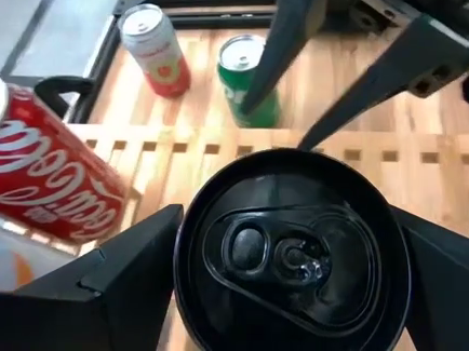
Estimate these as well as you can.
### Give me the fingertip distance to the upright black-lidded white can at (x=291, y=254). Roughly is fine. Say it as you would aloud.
Twenty-four millimetres

